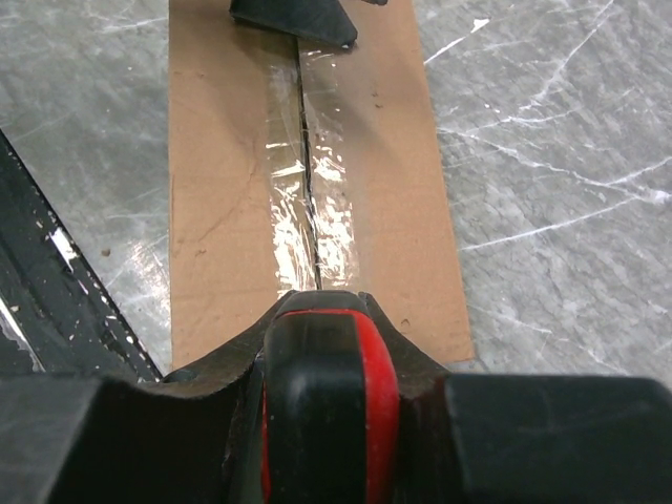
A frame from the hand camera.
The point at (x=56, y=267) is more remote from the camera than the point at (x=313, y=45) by 5.9 centimetres.
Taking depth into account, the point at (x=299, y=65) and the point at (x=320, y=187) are 8.4 centimetres apart.
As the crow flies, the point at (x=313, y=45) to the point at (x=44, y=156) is 25.1 centimetres.
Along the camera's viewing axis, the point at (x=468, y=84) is 38.5 centimetres out.
